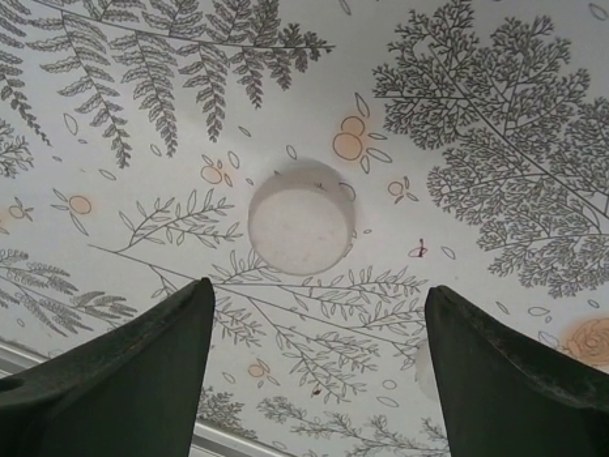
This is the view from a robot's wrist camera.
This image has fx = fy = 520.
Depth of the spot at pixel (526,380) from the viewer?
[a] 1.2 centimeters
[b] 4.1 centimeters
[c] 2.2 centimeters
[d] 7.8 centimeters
d
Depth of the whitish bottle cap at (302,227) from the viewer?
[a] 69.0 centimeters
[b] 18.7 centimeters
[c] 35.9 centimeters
b
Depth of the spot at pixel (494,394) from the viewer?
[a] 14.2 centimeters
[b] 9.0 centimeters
b
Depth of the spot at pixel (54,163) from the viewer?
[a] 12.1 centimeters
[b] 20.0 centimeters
b
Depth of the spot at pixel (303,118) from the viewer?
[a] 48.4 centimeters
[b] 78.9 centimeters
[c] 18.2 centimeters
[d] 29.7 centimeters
c
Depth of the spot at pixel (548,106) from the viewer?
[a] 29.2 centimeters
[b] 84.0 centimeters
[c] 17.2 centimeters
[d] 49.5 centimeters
c
